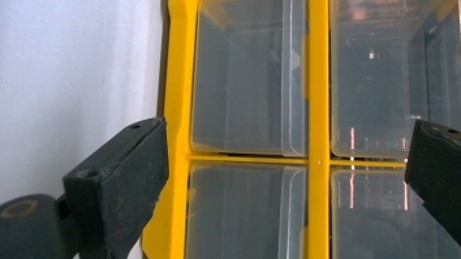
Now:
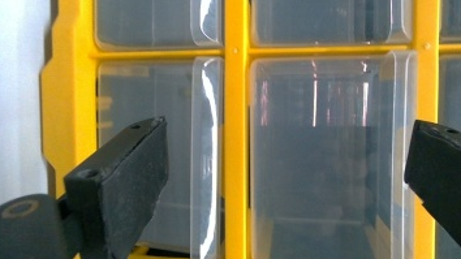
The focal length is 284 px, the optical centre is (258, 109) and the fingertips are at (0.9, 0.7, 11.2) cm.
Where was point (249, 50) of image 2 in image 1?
[330, 161]
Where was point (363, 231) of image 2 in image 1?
out of view
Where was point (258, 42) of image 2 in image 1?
[337, 152]
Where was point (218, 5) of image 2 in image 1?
[304, 124]
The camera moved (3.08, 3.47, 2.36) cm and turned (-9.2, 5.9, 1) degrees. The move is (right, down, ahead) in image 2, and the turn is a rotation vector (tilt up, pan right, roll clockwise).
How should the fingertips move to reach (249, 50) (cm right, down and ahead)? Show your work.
Match in image 1: (330, 161)
Lens distortion: small
Corrected for the turn = (330, 161) rotated by (9.2, -5.9, -1) degrees = (299, 113)
Parallax in y = 113 - 50 = 63 px
Pixels from centre = 113 - 109 = 4 px
Depth = (focal length · move down - pixels from centre · move ahead) / parallax = (284 · 3.47 - 4 · 2.36) / 63 = (985.48 - 9.44) / 63 = 976.04 / 63 = 15.5 cm
Right of the camera = (x - centre x) · depth / focal length = (249 - 258) · 15.5 / 284 = -0.5 cm
Down from the camera = (y - centre y) · depth / focal length = (50 - 109) · 15.5 / 284 = -3.2 cm
From the fingertips = (right, down, depth) - fingertips = (-0.5, -3.2, 15.5) - (0.9, 0.7, 11.2) = (-1.4, -3.9, 4.3) cm
Is that point where the fingertips would close? no
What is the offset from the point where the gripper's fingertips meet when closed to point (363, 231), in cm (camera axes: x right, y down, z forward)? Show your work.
Match in image 1: out of view, so can't triangulate
Depth ≈ 15.1 cm
Right of the camera = (x - centre x) · depth / focal length = (363 - 258) · 15.1 / 284 = 5.6 cm
Down from the camera = (y - centre y) · depth / focal length = (231 - 109) · 15.1 / 284 = 6.5 cm
From the fingertips = (right, down, depth) - fingertips = (5.6, 6.5, 15.1) - (0.9, 0.7, 11.2) = (4.7, 5.8, 3.9) cm
Is that point where the fingertips would close? no
